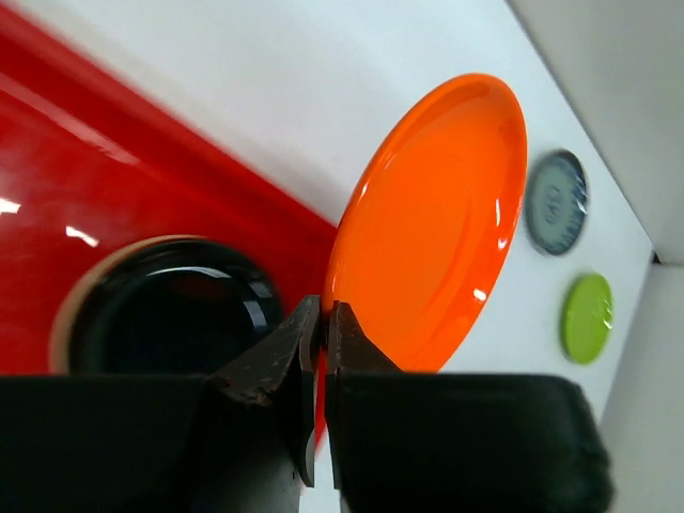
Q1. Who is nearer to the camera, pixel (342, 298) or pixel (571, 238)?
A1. Pixel (342, 298)

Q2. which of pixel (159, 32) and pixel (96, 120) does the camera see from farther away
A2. Pixel (159, 32)

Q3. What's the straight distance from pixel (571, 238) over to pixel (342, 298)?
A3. 58.2 cm

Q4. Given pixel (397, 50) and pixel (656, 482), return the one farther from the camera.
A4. Pixel (656, 482)

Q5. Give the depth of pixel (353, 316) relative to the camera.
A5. 12.1 cm

